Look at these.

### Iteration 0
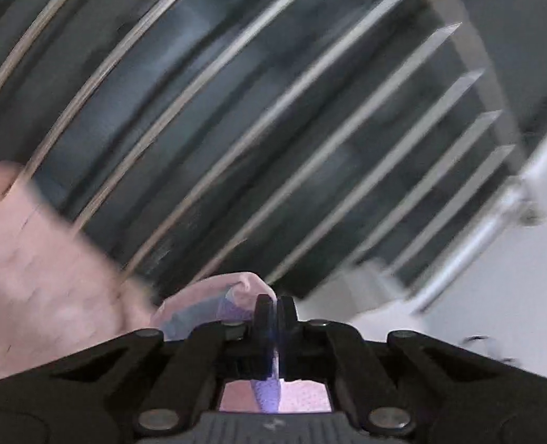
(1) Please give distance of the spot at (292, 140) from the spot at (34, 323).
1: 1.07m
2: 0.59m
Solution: 2
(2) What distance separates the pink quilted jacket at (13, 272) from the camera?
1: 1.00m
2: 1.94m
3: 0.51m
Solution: 3
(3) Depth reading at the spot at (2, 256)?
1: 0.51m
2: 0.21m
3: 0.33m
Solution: 1

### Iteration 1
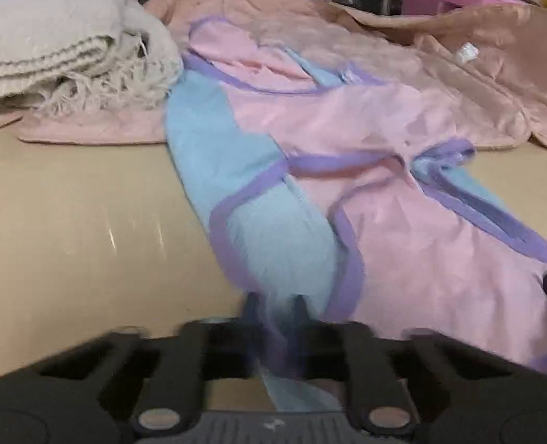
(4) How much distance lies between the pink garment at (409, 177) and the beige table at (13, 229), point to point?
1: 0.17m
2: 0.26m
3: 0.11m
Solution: 2

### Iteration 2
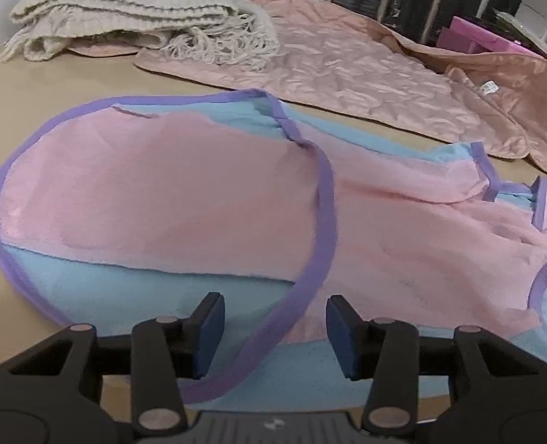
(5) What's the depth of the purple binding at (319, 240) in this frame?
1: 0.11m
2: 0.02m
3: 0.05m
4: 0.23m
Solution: 4
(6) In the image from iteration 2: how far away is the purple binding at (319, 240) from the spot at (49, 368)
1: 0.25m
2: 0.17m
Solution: 2
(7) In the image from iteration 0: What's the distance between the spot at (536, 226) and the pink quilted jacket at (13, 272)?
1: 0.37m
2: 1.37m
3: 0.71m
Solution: 2
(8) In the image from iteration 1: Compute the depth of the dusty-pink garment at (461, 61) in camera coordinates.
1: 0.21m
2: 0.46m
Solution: 2
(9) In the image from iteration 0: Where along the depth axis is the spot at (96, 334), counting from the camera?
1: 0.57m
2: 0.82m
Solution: 1
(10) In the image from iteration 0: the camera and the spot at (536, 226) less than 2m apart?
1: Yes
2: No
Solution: 1
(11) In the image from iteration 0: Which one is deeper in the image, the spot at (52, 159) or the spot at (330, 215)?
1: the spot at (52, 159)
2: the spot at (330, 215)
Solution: 2
